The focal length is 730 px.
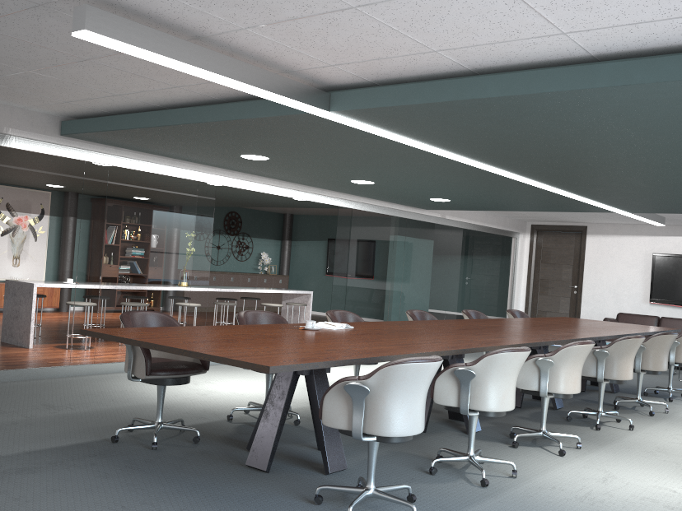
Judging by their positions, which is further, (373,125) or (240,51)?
(373,125)

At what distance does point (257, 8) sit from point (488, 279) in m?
9.88

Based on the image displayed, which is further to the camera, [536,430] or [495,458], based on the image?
[536,430]

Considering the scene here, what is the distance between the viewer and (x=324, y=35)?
3.39 metres

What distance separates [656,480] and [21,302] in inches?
193

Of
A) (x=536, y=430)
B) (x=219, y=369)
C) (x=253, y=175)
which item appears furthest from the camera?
(x=253, y=175)

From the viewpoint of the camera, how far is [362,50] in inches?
141

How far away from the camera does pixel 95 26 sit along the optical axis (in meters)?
3.09

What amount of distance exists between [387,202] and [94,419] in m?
5.75

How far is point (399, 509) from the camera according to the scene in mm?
3452

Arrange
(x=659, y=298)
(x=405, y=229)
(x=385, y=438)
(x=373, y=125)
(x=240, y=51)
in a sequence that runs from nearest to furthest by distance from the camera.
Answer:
1. (x=385, y=438)
2. (x=240, y=51)
3. (x=373, y=125)
4. (x=405, y=229)
5. (x=659, y=298)

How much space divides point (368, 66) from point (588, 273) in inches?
382

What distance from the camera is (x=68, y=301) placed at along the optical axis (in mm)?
6349

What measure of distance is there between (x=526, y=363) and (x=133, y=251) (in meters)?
3.82

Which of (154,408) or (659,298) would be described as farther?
(659,298)

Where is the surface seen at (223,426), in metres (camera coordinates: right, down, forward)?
(-0.79, 1.15, 4.90)

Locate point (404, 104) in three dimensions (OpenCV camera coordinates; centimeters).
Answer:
(35, -82, 396)

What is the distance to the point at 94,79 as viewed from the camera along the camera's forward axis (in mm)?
4659

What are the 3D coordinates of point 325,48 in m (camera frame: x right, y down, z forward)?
(-0.07, -1.01, 3.60)

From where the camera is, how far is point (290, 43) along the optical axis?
3550 millimetres

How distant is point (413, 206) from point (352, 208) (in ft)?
3.97

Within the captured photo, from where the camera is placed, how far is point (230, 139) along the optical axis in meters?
5.59

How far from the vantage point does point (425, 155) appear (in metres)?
5.60
